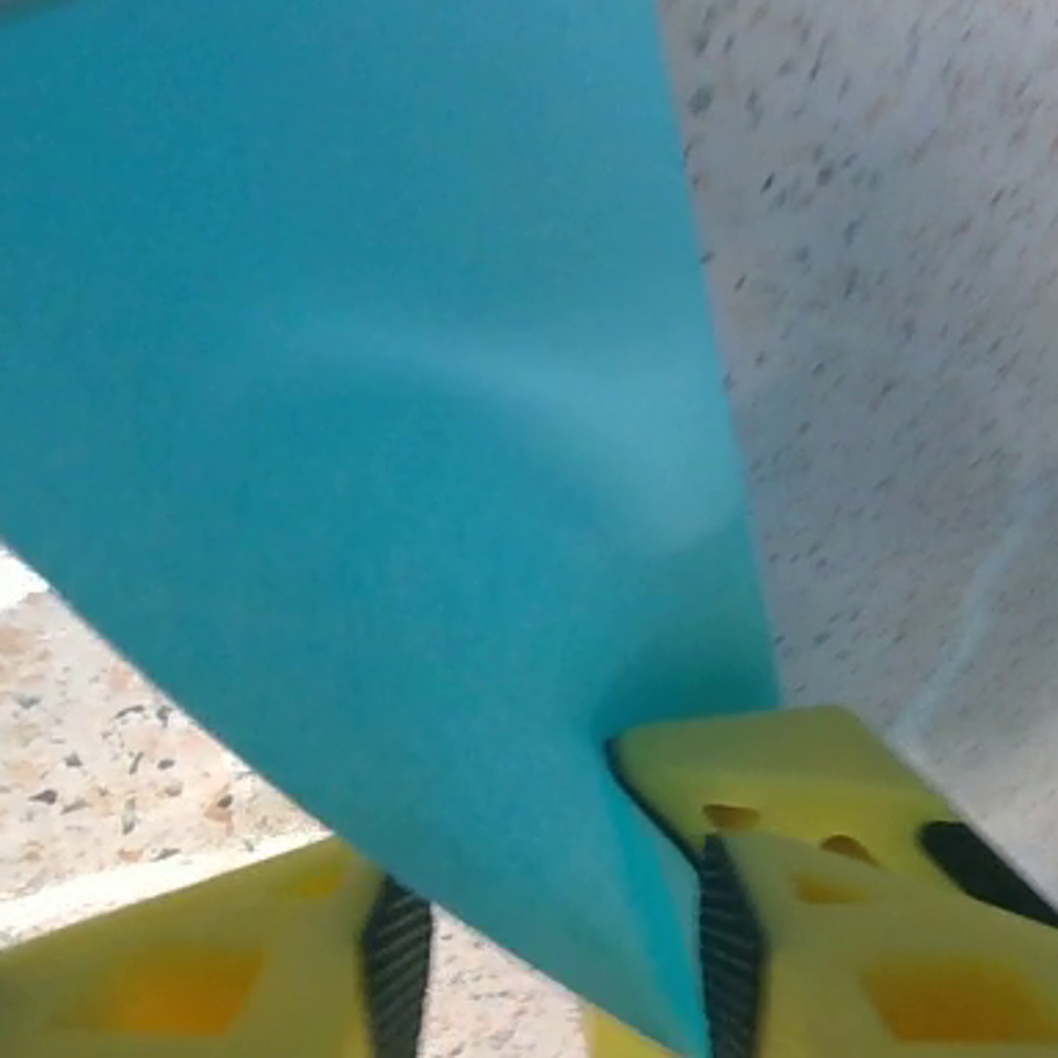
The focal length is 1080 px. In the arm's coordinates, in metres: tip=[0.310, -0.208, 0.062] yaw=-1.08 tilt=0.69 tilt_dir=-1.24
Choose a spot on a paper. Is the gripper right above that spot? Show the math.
Paper: pixel (265, 263)
Spot straight below the gripper: (339, 637)
Offset right in the picture ≈ 0.002 m
Offset up in the picture ≈ 0.041 m
Picture right, in the arm's axes = (cos(yaw), sin(yaw)) = (cos(-1.08), sin(-1.08)) = (0.471, -0.882)
Picture up, in the arm's axes = (-sin(yaw), cos(yaw)) = (0.882, 0.471)
Move = offset right × picture right + offset up × picture up = 0.002 × (0.471, -0.882) + 0.041 × (0.882, 0.471) = (0.037, 0.018) m
New position = tip + move = (0.310, -0.208) + (0.037, 0.018) = (0.347, -0.190) m
Distance to move = √(0.037² + 0.018²) = 0.041 m
Lined up (within 0.02 m)? 0.041 ≥ 0.02, so no
